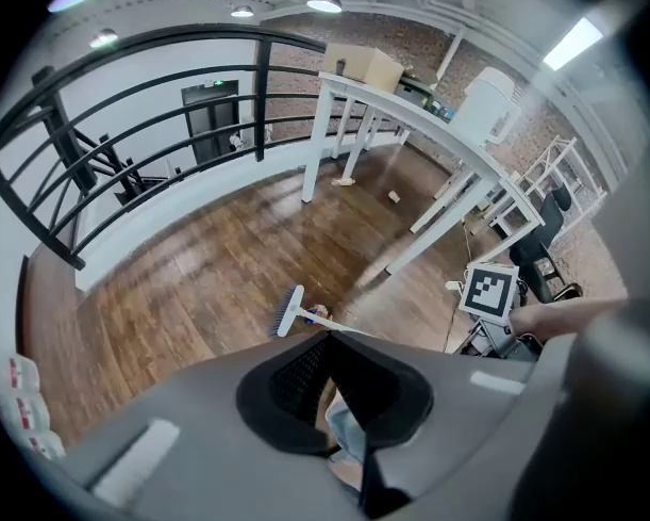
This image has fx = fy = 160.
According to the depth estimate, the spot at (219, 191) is 0.91 metres from the camera.
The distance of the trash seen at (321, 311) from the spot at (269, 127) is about 6.46 metres.
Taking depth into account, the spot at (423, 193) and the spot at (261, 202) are 1.78 metres apart.
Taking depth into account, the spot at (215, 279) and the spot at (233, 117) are 6.70 metres apart.
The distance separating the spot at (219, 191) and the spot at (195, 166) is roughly 0.23 metres.
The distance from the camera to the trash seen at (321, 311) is 0.75 metres.
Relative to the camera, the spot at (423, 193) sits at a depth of 1.64 metres.
